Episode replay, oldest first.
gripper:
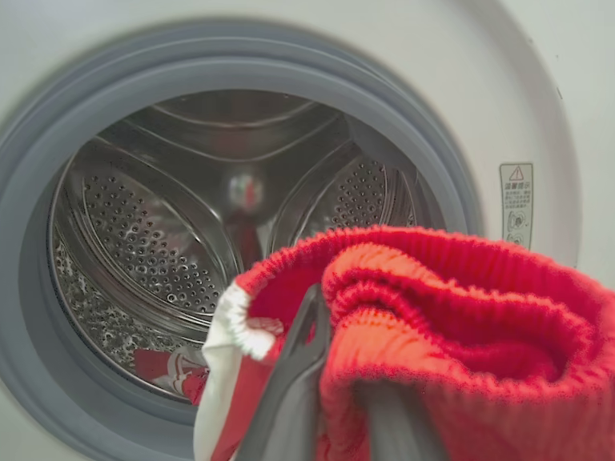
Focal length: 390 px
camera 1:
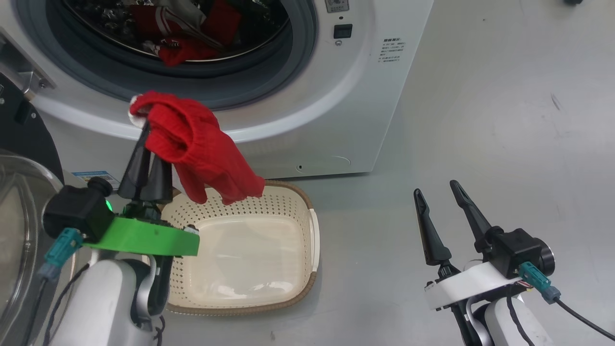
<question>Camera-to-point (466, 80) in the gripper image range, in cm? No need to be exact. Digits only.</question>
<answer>22</answer>
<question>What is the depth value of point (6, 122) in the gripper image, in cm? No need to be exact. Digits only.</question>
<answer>19</answer>
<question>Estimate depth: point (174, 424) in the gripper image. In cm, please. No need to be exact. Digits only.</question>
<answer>30</answer>
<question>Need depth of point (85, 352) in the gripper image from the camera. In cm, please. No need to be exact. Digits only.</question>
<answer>30</answer>
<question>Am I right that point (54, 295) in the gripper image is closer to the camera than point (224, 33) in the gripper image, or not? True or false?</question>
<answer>False</answer>
